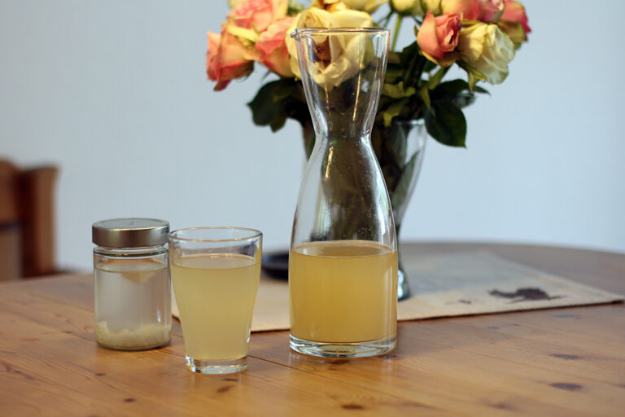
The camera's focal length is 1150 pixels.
Along its longest axis, how long is the glass jar at [131, 283]?
4.4 inches
Along its longest axis, how long is the metal screw lid on jar at [130, 232]?
2.6 inches
Along its longest axis, how long is the drinking glass of pale yellow juice at [215, 294]?
4.6 inches
camera to the metal screw lid on jar at [130, 232] distance pls
38.4 inches
What's the camera depth reading for the yellow rose at [334, 45]?
37.3 inches
